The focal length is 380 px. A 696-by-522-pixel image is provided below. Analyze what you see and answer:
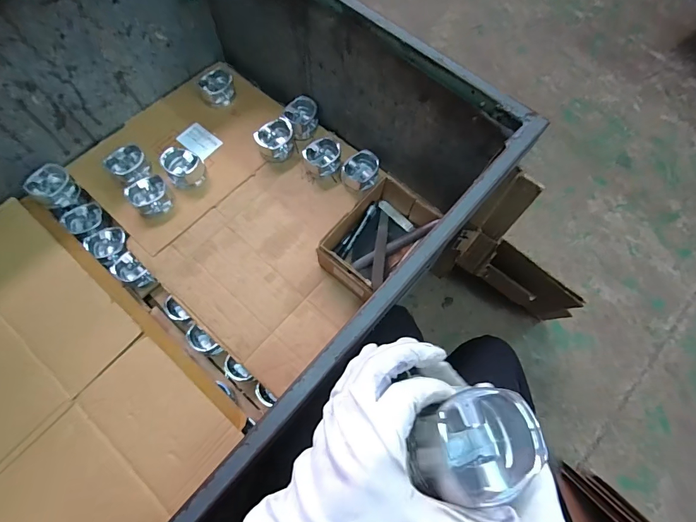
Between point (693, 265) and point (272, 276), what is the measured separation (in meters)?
1.270

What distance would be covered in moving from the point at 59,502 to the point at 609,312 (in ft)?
4.306

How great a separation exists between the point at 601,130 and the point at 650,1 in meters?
0.698

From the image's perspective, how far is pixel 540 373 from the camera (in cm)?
102.4

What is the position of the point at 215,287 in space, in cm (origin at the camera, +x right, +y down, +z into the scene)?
(-25.2, 5.0, 72.8)

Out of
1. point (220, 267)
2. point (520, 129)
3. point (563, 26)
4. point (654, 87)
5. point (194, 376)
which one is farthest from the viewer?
point (563, 26)

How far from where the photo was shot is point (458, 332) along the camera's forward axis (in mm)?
1097

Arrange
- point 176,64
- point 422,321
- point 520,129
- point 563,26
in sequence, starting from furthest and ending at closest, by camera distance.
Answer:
point 563,26, point 422,321, point 176,64, point 520,129

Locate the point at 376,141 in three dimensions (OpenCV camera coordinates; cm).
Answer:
(5.5, -23.6, 75.4)

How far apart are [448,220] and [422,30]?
1.388 m

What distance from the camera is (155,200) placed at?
748 millimetres

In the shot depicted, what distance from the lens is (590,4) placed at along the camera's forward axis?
5.196ft

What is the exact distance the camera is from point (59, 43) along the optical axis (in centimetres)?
65.9

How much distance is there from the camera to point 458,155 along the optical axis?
611 mm

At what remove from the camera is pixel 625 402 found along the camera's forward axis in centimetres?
101.9

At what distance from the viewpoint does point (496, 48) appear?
1475 mm

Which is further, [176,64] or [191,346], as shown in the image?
[176,64]

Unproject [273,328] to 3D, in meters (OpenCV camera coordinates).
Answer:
(-0.135, 0.122, 0.695)

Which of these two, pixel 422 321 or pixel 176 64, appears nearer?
pixel 176 64

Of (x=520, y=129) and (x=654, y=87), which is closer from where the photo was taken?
(x=520, y=129)

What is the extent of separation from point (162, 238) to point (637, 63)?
1777 millimetres

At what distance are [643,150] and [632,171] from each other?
104mm

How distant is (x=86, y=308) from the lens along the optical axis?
714 millimetres
